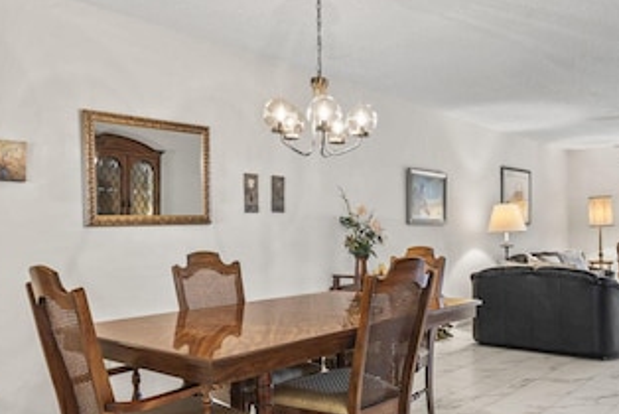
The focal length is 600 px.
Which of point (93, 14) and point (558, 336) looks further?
point (558, 336)

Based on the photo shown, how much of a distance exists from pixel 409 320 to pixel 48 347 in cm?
135

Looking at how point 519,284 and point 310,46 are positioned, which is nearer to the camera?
point 310,46

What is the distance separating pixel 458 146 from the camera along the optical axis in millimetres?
6994

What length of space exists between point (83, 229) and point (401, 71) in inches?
108

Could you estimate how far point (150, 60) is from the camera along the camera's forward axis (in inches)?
162

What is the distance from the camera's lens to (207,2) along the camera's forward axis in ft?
12.1

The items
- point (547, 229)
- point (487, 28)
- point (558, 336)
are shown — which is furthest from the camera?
point (547, 229)

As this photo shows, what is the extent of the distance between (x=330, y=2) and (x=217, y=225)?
1755 mm

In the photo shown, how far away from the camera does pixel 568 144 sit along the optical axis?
9026 mm

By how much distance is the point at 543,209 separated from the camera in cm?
889

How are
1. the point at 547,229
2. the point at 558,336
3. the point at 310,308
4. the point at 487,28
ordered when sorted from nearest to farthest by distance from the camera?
1. the point at 310,308
2. the point at 487,28
3. the point at 558,336
4. the point at 547,229

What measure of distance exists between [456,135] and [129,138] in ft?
13.6

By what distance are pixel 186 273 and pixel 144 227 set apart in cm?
75

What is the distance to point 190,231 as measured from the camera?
14.0 ft

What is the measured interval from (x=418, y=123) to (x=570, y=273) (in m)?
2.38

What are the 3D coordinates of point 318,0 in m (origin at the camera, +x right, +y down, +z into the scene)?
(0.08, -1.18, 3.51)

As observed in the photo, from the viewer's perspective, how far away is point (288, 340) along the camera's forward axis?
2.34m

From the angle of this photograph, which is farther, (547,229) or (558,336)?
(547,229)

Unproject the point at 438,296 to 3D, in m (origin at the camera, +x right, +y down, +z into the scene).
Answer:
(0.72, 0.50, 3.21)

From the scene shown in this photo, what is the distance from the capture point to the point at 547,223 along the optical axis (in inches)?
354

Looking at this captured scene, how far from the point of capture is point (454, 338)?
605 centimetres

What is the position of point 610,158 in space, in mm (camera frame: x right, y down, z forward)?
(4919, -796, 9114)
